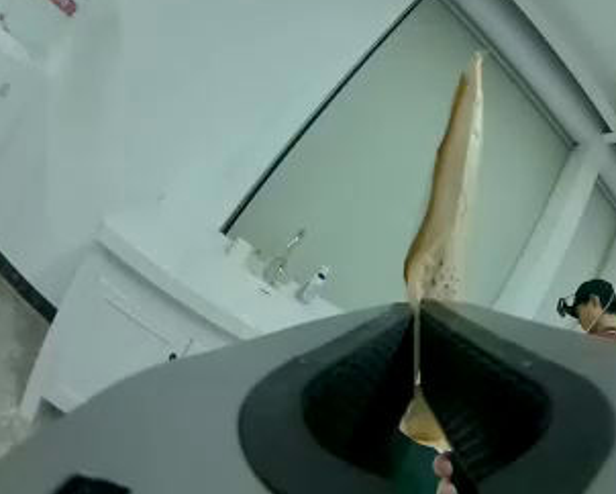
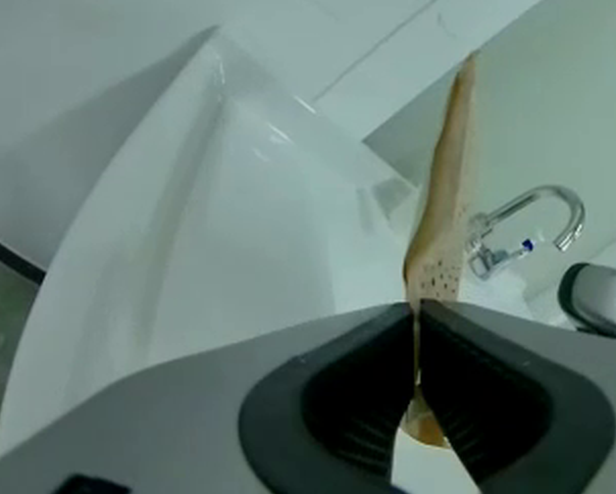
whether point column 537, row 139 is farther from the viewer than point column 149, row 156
yes
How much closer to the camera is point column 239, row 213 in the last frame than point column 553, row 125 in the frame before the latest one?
1.30 meters
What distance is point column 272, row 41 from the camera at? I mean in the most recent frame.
0.31 meters
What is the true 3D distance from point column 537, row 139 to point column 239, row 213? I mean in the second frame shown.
0.72 meters
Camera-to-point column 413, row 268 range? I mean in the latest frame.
0.11 meters
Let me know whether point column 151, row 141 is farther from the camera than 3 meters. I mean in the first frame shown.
no
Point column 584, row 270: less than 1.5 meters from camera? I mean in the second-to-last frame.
no
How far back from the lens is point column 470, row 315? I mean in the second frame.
0.09 meters
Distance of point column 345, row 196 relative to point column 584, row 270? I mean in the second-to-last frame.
2.16 meters
